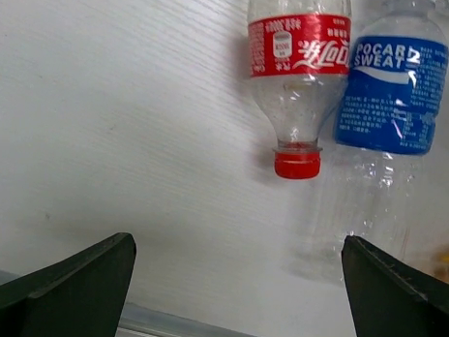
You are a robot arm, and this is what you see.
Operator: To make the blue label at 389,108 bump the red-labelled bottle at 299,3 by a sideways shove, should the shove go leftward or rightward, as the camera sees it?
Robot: leftward
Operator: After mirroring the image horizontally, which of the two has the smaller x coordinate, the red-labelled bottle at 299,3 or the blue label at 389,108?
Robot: the blue label
